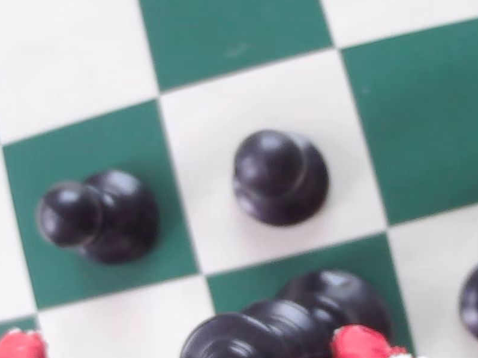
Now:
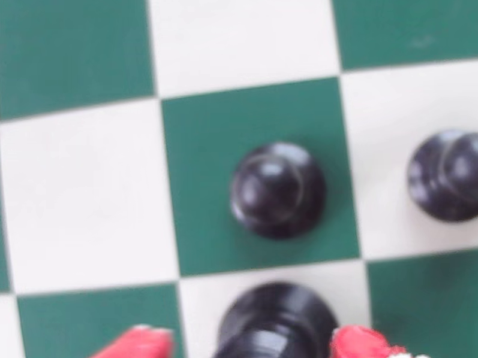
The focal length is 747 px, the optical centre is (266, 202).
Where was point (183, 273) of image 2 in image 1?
[39, 306]
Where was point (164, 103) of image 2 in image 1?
[5, 149]
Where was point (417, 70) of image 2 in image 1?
[235, 78]
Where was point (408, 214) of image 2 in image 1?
[241, 223]
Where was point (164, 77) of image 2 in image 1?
[2, 125]
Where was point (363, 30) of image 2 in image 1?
[177, 50]
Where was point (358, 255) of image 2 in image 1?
[197, 271]
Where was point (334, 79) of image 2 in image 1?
[154, 102]
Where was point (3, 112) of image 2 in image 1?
out of view
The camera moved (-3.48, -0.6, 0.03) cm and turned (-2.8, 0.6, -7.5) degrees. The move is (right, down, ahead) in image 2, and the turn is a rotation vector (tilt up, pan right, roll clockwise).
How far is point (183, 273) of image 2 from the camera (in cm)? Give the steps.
Same point in image 1: (39, 306)
Lens distortion: too large to triangulate
Depth by eye ≈ 15.0 cm
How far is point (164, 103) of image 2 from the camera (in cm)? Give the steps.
Same point in image 1: (5, 149)
Lens distortion: too large to triangulate
Depth by eye ≈ 15.1 cm
